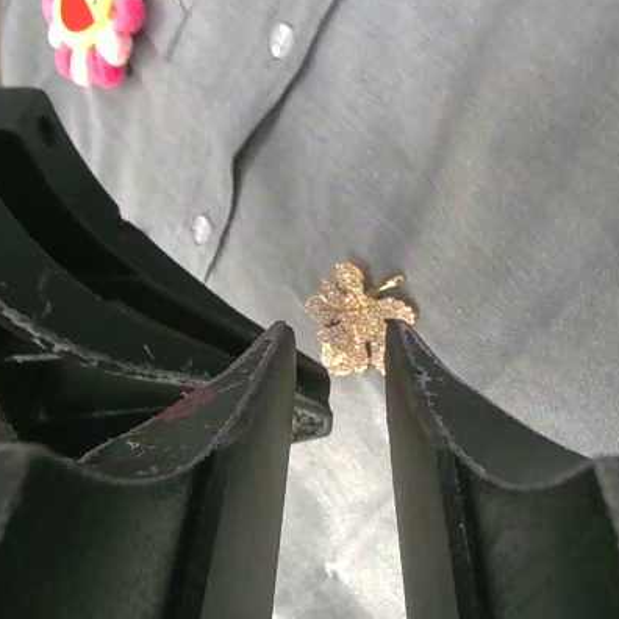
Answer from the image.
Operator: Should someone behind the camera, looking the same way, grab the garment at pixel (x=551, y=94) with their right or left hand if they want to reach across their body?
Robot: left
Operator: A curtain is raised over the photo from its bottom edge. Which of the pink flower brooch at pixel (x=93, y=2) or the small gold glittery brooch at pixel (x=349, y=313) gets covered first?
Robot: the small gold glittery brooch
